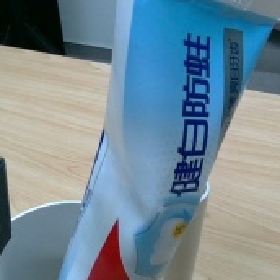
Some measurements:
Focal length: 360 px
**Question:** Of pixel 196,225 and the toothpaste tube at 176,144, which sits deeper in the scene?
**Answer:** pixel 196,225

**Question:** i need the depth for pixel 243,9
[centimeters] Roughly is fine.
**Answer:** 10

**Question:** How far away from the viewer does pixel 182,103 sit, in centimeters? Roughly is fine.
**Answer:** 9

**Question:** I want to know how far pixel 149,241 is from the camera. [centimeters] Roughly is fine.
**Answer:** 10

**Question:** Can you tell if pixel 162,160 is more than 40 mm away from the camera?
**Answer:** yes

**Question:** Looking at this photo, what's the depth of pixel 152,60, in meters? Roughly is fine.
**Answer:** 0.09

